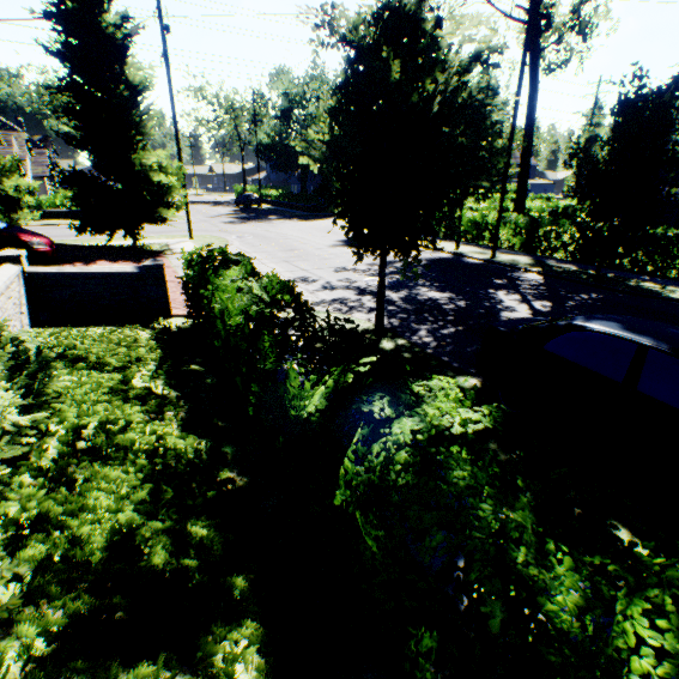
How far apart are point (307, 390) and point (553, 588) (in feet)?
6.59

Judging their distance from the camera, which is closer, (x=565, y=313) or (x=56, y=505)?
(x=56, y=505)

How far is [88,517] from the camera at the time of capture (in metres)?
2.83

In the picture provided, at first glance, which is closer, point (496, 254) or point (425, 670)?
point (425, 670)

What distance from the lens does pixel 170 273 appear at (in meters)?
14.2

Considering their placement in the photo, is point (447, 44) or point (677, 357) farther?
point (447, 44)

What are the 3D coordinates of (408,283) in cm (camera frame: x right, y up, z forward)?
(244, 195, 1322)

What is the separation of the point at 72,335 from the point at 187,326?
223cm

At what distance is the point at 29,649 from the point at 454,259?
17.9 m

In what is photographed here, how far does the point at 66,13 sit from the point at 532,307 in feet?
66.3

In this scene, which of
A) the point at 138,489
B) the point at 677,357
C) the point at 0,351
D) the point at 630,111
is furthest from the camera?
the point at 630,111

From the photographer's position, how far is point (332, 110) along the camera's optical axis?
6.61 metres

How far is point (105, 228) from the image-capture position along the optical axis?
57.5ft

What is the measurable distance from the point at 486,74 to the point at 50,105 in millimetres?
94438

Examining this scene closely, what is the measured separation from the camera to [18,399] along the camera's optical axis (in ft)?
11.3

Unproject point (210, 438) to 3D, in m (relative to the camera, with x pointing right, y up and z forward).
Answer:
(-1.59, -1.23, 4.79)

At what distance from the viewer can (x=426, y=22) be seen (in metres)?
6.55

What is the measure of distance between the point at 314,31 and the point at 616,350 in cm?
698

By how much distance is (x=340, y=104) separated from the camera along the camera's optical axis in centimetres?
669

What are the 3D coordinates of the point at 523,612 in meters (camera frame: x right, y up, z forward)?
(0.79, -1.17, 1.62)

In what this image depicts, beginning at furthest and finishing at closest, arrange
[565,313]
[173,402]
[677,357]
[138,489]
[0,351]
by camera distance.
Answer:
1. [565,313]
2. [173,402]
3. [677,357]
4. [0,351]
5. [138,489]

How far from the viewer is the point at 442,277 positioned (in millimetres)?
14147

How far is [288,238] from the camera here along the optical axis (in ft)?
75.5
